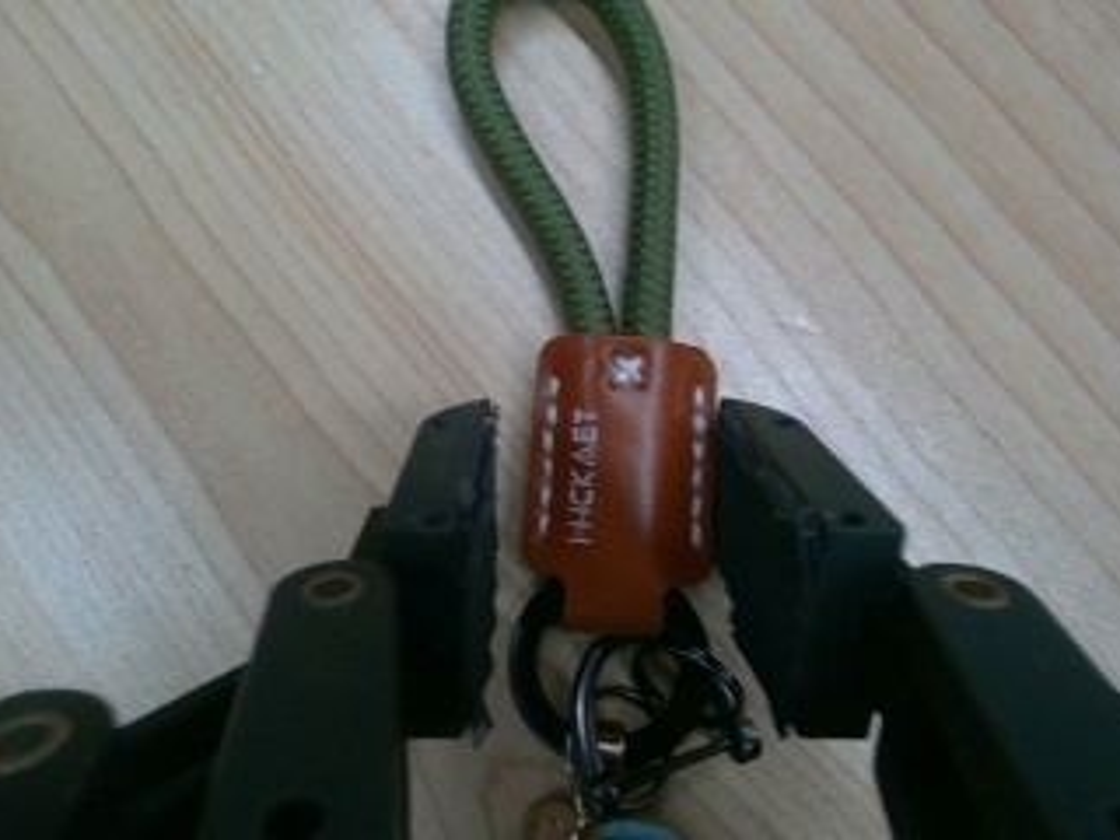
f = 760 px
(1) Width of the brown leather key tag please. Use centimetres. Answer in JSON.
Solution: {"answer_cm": 2.2}
